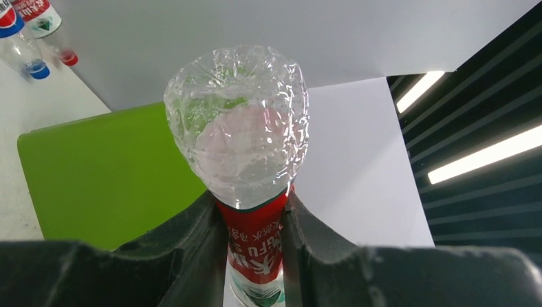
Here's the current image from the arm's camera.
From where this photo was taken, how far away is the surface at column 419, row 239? 94.4cm.
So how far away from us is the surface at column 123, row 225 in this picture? 49.7cm.
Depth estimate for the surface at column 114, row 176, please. 48.6cm.
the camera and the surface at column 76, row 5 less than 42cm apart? Nope.
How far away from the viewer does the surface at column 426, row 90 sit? 250.0cm.
